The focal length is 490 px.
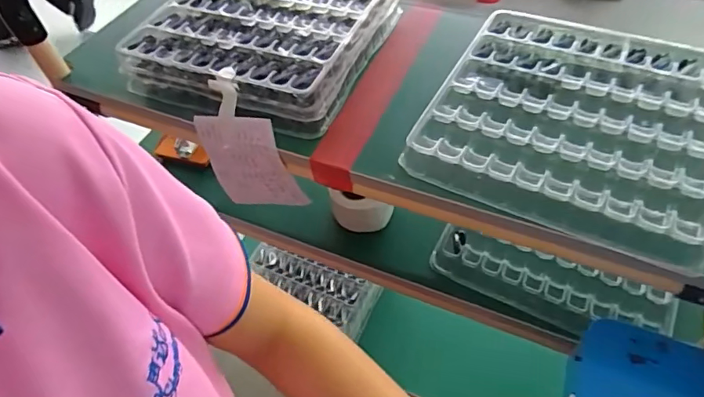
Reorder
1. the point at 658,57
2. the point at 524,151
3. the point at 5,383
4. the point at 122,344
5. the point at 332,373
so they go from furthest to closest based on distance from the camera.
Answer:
the point at 658,57
the point at 524,151
the point at 332,373
the point at 122,344
the point at 5,383

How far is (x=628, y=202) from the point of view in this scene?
395 mm

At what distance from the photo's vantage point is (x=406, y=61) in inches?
24.15

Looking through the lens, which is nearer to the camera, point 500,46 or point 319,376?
point 319,376

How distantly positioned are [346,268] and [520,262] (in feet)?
0.693

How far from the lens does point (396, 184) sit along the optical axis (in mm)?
454

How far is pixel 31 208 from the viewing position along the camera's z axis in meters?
0.185

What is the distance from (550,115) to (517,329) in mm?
250

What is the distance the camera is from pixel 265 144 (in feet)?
1.631

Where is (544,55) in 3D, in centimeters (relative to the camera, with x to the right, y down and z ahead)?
(21.1, -15.7, 52.5)

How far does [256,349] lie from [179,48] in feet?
1.170

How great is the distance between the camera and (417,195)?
1.485ft

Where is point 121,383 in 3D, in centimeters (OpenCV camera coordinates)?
(-9.9, 7.9, 21.5)

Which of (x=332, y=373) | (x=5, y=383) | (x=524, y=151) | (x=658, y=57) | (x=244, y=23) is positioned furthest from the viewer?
(x=244, y=23)

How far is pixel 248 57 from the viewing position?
522 millimetres

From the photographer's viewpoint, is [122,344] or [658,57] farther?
[658,57]

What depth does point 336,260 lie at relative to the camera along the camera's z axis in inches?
24.71

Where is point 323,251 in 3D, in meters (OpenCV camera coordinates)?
(-0.037, 0.067, 0.631)

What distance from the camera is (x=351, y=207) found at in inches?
23.79

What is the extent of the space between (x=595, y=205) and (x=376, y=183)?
0.187m

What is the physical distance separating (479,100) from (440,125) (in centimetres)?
5.4

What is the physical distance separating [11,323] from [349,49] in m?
0.422
